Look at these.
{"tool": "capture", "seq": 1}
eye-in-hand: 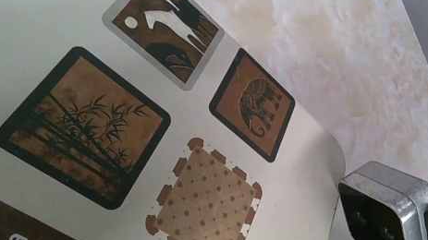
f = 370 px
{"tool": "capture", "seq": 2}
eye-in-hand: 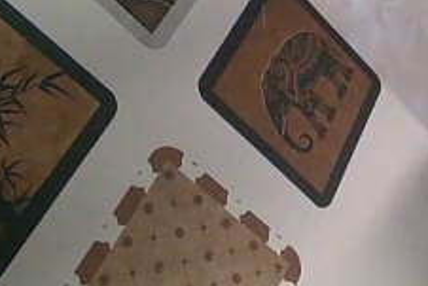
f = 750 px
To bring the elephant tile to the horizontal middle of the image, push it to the left.
